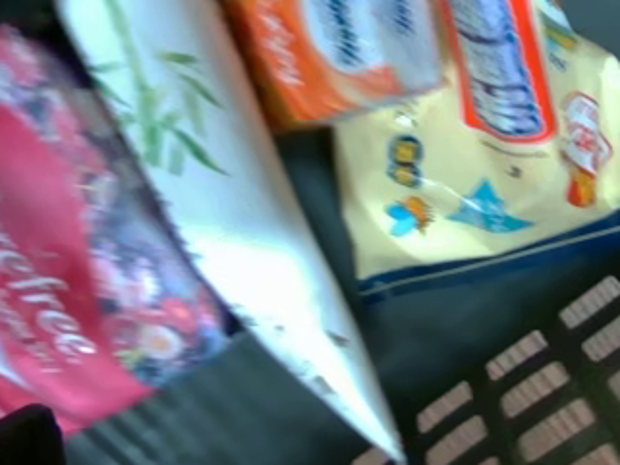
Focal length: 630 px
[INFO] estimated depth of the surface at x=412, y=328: 27.0 centimetres
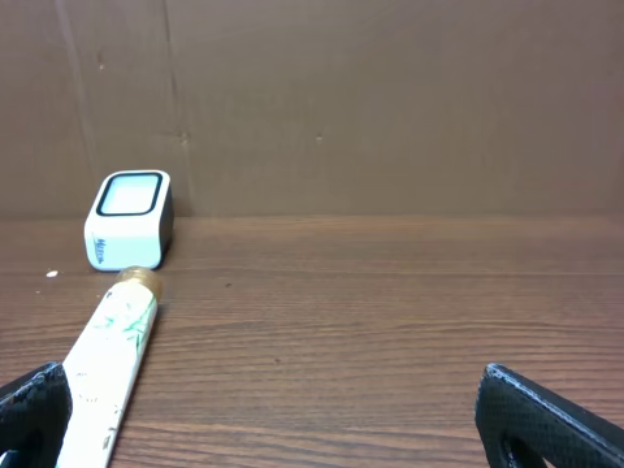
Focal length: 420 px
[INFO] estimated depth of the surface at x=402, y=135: 59.6 centimetres
